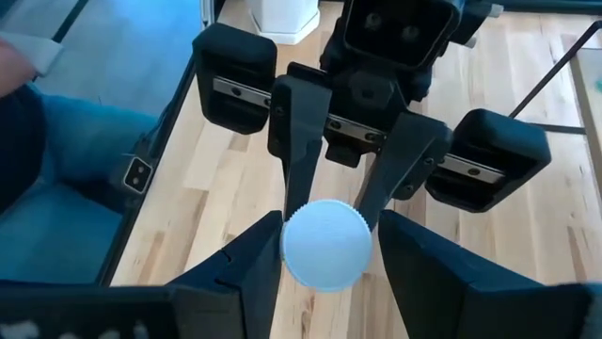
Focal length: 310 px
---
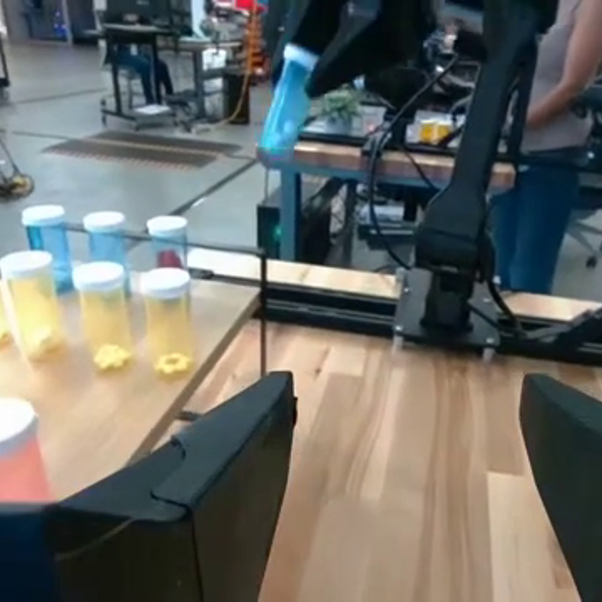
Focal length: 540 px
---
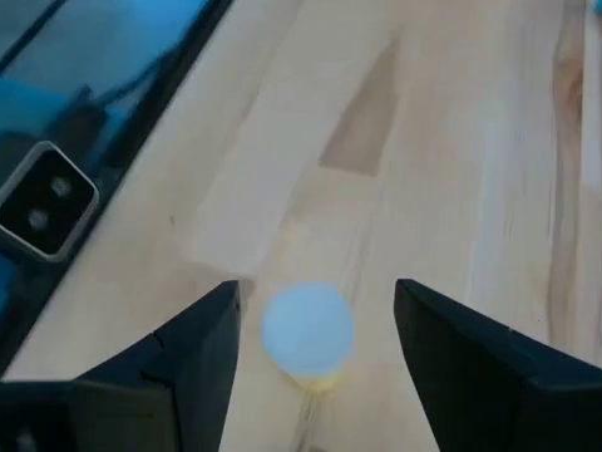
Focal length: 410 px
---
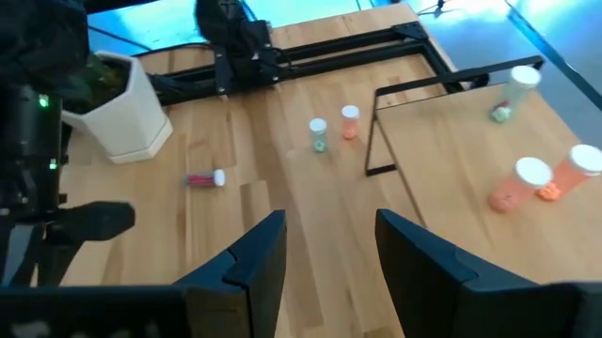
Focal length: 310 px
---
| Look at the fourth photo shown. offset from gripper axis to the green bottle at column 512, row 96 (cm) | 20.7 right, then 1.6 up |
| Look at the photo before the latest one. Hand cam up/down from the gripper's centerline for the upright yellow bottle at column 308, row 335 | down |
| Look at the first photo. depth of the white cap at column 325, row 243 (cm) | 9.3 |
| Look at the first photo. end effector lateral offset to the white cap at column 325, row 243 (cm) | 0.5 left |
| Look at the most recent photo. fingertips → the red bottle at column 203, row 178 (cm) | 42.0 |
